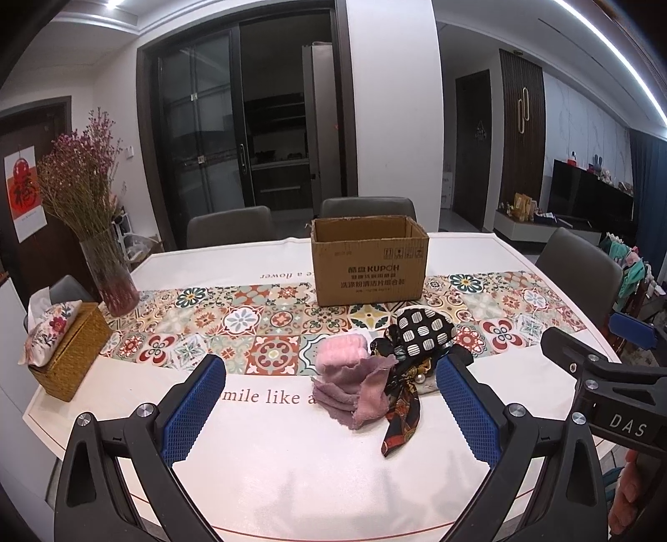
1. Is the cardboard box at column 364, row 258 less wide than 50 cm?
1: No
2: Yes
2
2. Should the cardboard box at column 364, row 258 go down or up in the frame in order to reach the purple fuzzy towel at column 350, row 392?
1: down
2: up
1
